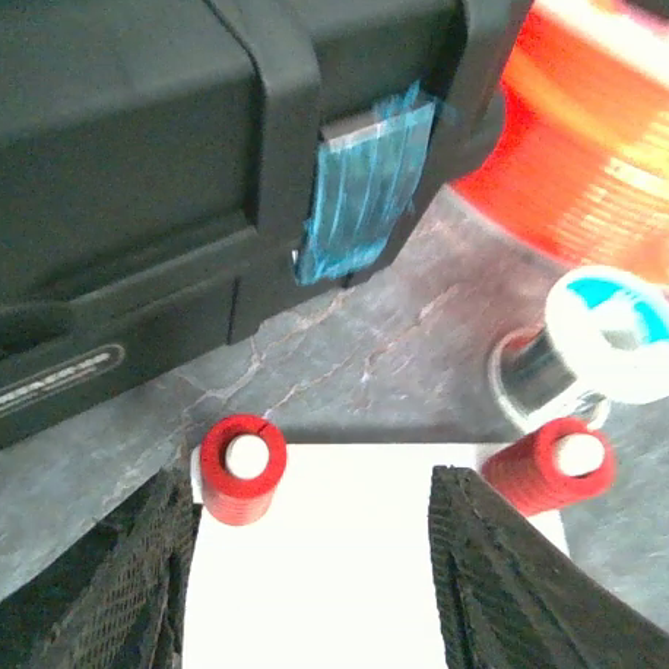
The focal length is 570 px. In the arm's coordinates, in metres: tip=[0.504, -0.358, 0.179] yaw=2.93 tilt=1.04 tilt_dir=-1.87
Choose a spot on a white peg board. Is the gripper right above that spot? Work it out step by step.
White peg board: at (336, 589)
Going straight down, the gripper lands at: (268, 622)
Offset right in the image ~ 0.026 m
Offset up in the image ~ 0.012 m
Image right, in the arm's axes = (cos(yaw), sin(yaw)) = (cos(2.93), sin(2.93)) = (-0.978, 0.210)
Image up, in the arm's axes = (-sin(yaw), cos(yaw)) = (-0.210, -0.978)
Move = offset right * image right + offset up * image up = 0.026 * (-0.978, 0.210) + 0.012 * (-0.210, -0.978) = (-0.028, -0.006) m
New position = tip + move = (0.504, -0.358) + (-0.028, -0.006) = (0.476, -0.364) m
Distance to move = sqrt((-0.028)**2 + (-0.006)**2) = 0.029 m
Lined up (within 0.02 m)? 0.029 >= 0.02, so no
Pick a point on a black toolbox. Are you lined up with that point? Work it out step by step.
Black toolbox: at (60, 187)
Going straight down, the gripper lands at: (268, 622)
Offset right in the image ~ -0.061 m
Offset up in the image ~ 0.076 m
Image right, in the arm's axes = (cos(yaw), sin(yaw)) = (cos(2.93), sin(2.93)) = (-0.978, 0.210)
Image up, in the arm's axes = (-sin(yaw), cos(yaw)) = (-0.210, -0.978)
Move = offset right * image right + offset up * image up = -0.061 * (-0.978, 0.210) + 0.076 * (-0.210, -0.978) = (0.044, -0.087) m
New position = tip + move = (0.504, -0.358) + (0.044, -0.087) = (0.548, -0.445) m
Distance to move = sqrt(0.044**2 + (-0.087)**2) = 0.097 m
Lined up (within 0.02 m)? 0.097 >= 0.02, so no
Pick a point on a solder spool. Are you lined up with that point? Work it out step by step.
Solder spool: at (599, 345)
Going straight down, the gripper lands at: (268, 622)
Offset right in the image ~ 0.135 m
Offset up in the image ~ 0.104 m
Image right, in the arm's axes = (cos(yaw), sin(yaw)) = (cos(2.93), sin(2.93)) = (-0.978, 0.210)
Image up, in the arm's axes = (-sin(yaw), cos(yaw)) = (-0.210, -0.978)
Move = offset right * image right + offset up * image up = 0.135 * (-0.978, 0.210) + 0.104 * (-0.210, -0.978) = (-0.154, -0.073) m
New position = tip + move = (0.504, -0.358) + (-0.154, -0.073) = (0.350, -0.431) m
Distance to move = sqrt((-0.154)**2 + (-0.073)**2) = 0.170 m
Lined up (within 0.02 m)? 0.170 >= 0.02, so no
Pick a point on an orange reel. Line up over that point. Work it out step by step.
Orange reel: at (658, 130)
Going straight down, the gripper lands at: (268, 622)
Offset right in the image ~ 0.159 m
Offset up in the image ~ 0.188 m
Image right, in the arm's axes = (cos(yaw), sin(yaw)) = (cos(2.93), sin(2.93)) = (-0.978, 0.210)
Image up, in the arm's axes = (-sin(yaw), cos(yaw)) = (-0.210, -0.978)
Move = offset right * image right + offset up * image up = 0.159 * (-0.978, 0.210) + 0.188 * (-0.210, -0.978) = (-0.195, -0.150) m
New position = tip + move = (0.504, -0.358) + (-0.195, -0.150) = (0.309, -0.508) m
Distance to move = sqrt((-0.195)**2 + (-0.150)**2) = 0.246 m
Lined up to begin with (within 0.02 m)? 0.246 >= 0.02, so no
